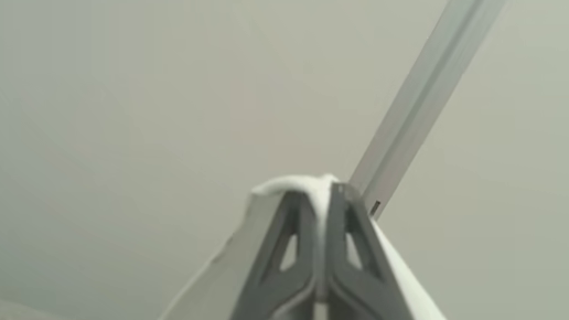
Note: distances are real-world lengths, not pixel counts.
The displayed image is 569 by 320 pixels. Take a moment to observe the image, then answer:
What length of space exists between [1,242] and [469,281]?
0.690 meters

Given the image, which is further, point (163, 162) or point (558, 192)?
point (558, 192)

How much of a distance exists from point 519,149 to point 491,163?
4.9 cm

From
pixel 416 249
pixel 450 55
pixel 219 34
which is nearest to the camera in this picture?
pixel 219 34

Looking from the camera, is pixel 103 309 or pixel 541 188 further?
pixel 541 188

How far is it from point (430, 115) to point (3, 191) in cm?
57.5

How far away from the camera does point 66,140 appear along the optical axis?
2.214 ft

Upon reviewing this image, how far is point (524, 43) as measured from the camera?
74.7 cm

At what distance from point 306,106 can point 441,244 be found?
0.316 m

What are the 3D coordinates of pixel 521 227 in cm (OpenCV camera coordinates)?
(38.0, 10.8, 83.8)

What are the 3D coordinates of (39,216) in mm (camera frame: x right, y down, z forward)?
(-315, 73, 697)

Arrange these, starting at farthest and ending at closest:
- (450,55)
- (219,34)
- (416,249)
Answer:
(416,249) → (450,55) → (219,34)

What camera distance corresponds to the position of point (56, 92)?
655 mm

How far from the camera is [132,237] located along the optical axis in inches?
28.64

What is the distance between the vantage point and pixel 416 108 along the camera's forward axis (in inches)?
29.30

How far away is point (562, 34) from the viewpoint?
2.469ft

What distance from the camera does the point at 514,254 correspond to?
0.850 m

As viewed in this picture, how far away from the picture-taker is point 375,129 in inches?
29.17

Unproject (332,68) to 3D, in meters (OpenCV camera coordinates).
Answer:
(0.065, -0.120, 0.704)

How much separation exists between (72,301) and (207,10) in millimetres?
433

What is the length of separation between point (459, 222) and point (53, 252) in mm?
586

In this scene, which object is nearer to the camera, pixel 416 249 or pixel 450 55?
pixel 450 55

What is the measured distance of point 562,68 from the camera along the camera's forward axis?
30.27 inches
